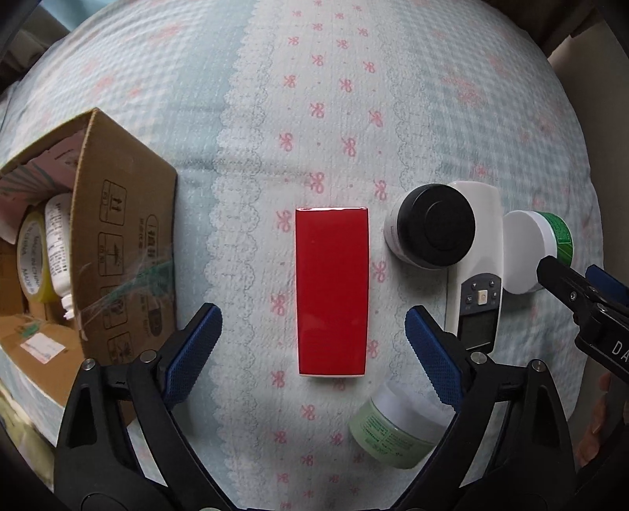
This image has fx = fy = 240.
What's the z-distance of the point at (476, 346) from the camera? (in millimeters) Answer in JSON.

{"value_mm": 157}

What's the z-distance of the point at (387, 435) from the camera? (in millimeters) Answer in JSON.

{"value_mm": 111}

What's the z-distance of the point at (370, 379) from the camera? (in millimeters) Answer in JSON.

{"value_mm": 167}

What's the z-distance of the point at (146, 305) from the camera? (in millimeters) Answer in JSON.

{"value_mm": 121}

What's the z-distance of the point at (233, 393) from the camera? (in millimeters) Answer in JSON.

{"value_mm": 159}

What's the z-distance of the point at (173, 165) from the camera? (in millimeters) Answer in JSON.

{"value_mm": 170}

